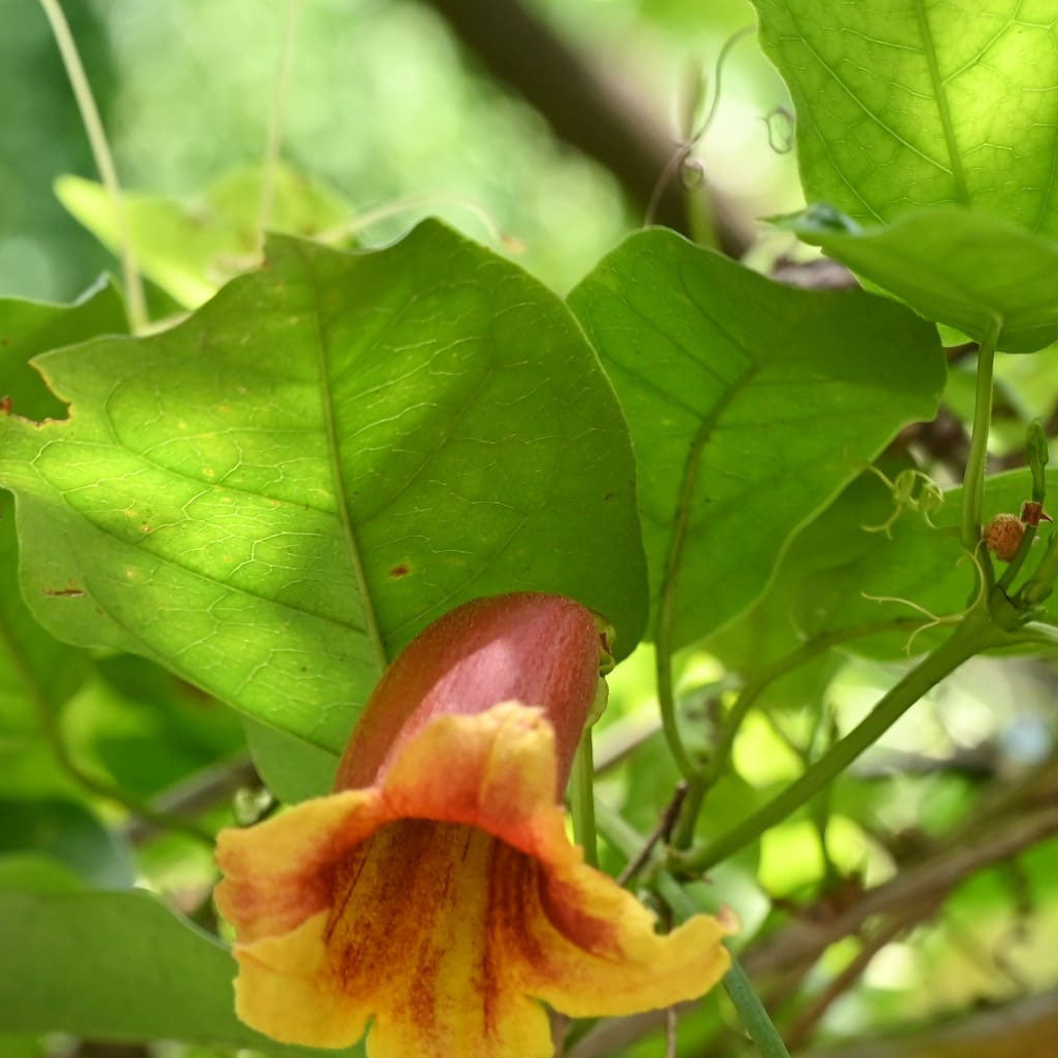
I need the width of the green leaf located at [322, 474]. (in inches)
About 2.0 inches
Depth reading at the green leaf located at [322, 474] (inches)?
About 10.0 inches
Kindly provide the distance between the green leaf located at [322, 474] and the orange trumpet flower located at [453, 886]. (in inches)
About 1.4 inches
